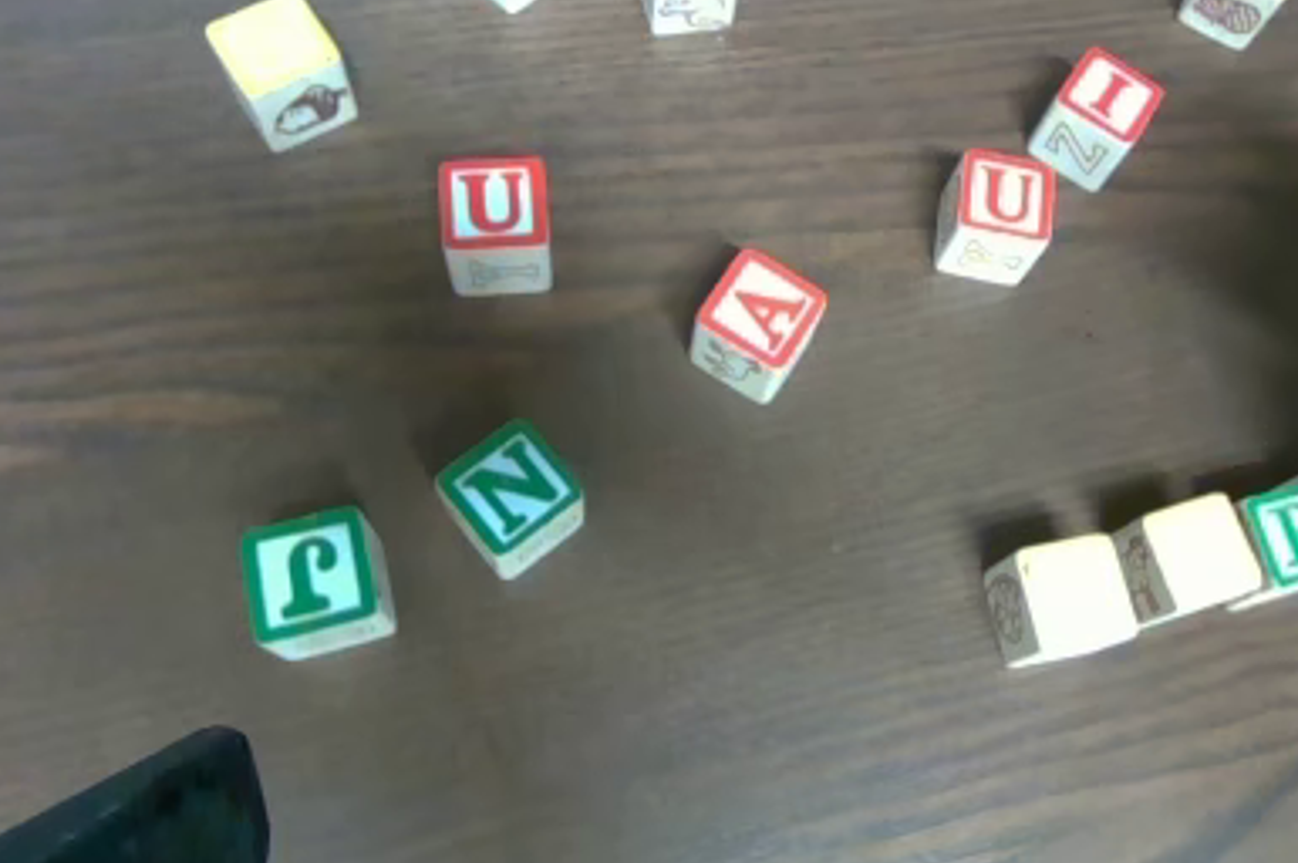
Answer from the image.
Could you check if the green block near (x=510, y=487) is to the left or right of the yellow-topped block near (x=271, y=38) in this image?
right
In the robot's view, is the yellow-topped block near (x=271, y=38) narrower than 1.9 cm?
No.
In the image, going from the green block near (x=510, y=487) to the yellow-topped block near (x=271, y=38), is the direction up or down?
up
